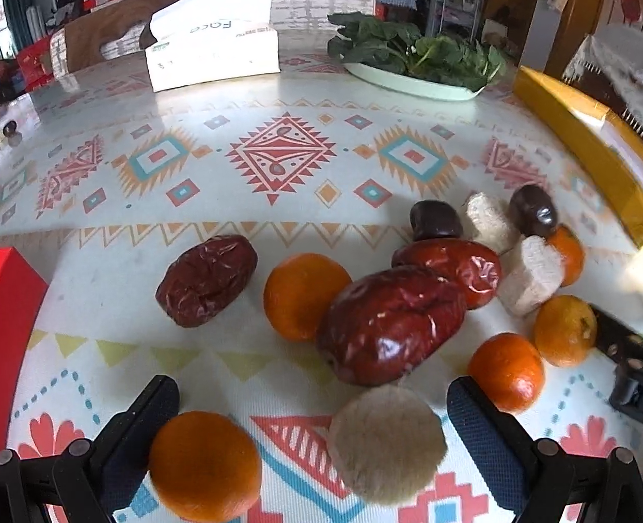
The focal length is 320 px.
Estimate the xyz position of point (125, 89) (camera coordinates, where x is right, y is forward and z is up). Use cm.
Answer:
(-24.4, 30.4, 22.4)

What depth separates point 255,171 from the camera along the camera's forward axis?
0.19m

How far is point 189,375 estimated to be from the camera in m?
0.11

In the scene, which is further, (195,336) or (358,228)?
(358,228)

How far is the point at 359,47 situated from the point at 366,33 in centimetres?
4.2

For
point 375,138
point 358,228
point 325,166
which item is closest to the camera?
point 358,228

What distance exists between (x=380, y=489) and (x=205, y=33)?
14.53 inches

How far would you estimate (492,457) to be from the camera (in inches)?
2.68

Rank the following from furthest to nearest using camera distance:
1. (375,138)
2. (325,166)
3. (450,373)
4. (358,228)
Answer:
(375,138), (325,166), (358,228), (450,373)

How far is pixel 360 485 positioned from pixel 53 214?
24.5 centimetres

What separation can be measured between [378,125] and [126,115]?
0.801ft

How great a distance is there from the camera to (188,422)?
0.08 metres

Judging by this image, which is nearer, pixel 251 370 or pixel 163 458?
pixel 163 458

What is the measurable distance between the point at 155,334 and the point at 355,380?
0.294 ft

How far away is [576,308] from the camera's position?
105 mm

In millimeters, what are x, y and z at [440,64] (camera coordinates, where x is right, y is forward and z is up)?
(116, 252, 194)

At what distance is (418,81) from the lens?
10.18 inches

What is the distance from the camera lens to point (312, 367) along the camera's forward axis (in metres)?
0.12

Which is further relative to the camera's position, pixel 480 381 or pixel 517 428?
pixel 480 381

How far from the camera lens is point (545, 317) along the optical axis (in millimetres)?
113

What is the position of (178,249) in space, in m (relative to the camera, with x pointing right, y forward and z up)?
(-0.072, 0.150, 0.007)

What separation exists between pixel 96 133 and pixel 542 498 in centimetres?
37.5

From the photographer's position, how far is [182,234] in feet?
0.51
